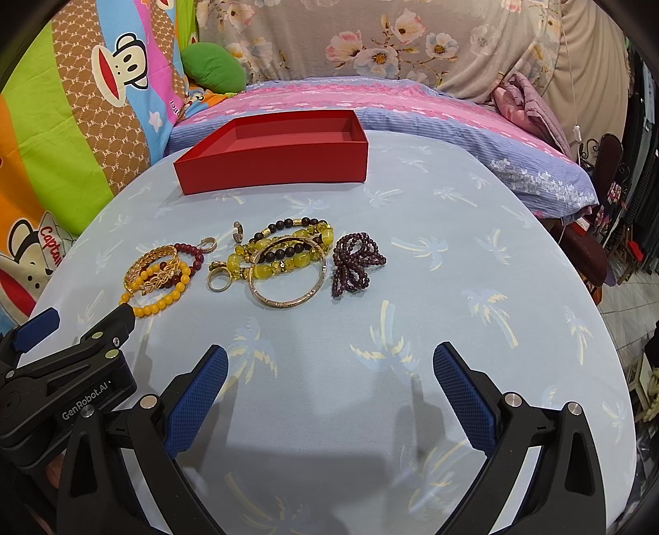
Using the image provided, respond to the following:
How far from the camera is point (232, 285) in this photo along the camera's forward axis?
184 mm

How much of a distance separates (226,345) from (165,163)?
1.523ft

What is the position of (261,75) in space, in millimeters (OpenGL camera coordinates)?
(-352, 1027, -965)

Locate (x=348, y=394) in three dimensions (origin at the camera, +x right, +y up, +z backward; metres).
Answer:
(0.009, -0.064, -0.129)

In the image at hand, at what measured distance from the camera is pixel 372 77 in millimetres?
976

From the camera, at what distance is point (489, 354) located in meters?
0.139

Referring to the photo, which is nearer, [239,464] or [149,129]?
[239,464]

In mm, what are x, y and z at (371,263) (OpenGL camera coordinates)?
(31, 10, -192)

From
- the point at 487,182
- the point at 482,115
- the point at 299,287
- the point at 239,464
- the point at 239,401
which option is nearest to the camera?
the point at 239,464

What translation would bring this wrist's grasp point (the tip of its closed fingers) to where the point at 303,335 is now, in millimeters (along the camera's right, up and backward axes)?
(-18, 0, -26)

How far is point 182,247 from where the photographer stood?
21.0 cm

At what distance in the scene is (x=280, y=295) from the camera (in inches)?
6.98

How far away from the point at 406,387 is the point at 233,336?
111 millimetres

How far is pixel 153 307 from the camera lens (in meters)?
0.163

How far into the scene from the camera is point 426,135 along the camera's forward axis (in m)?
0.483

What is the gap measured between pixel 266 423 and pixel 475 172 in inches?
16.47

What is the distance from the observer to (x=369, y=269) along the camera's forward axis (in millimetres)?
193

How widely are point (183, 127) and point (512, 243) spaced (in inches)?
28.13

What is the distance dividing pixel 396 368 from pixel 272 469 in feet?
0.293

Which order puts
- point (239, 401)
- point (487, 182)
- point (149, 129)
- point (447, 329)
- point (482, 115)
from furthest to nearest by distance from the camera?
point (482, 115)
point (149, 129)
point (487, 182)
point (447, 329)
point (239, 401)

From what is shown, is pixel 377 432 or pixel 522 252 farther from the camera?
pixel 522 252

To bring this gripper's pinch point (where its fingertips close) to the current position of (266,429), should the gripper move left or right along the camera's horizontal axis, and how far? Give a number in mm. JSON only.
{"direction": "left", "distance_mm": 35}

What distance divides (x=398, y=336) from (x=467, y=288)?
73mm

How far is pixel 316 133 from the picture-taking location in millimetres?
442

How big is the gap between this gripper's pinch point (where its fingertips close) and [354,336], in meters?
0.029

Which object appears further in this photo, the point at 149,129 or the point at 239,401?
the point at 149,129

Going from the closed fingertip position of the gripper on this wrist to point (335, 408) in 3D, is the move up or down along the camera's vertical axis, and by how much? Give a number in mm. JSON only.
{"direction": "down", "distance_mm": 34}
